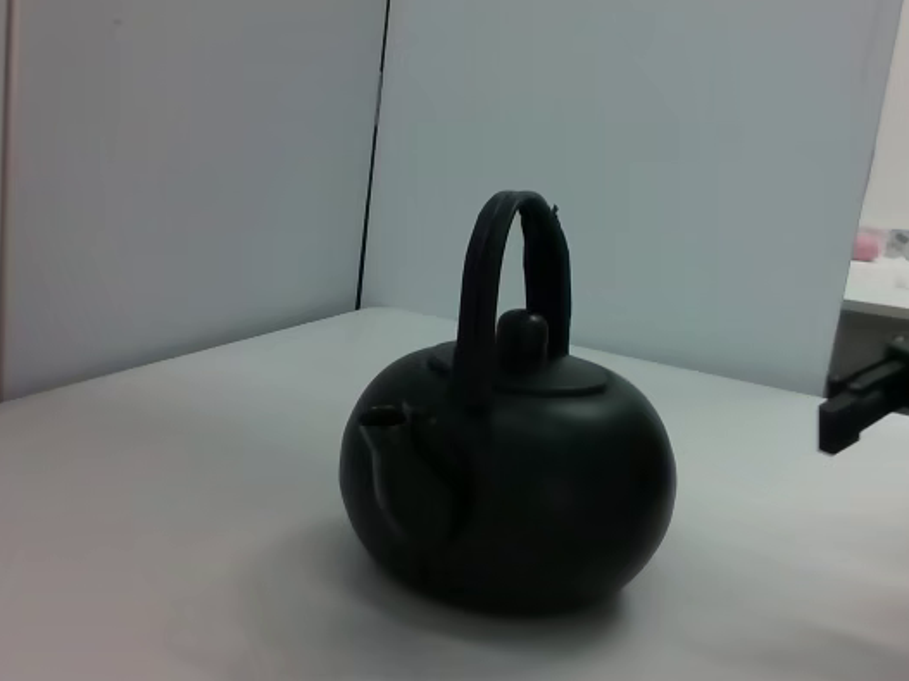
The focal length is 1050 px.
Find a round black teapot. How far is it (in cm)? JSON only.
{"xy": [507, 466], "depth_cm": 36.3}
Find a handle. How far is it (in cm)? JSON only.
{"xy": [545, 245], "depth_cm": 43.3}
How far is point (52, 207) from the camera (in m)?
0.583
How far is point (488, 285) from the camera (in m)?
0.374
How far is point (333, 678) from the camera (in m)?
0.343
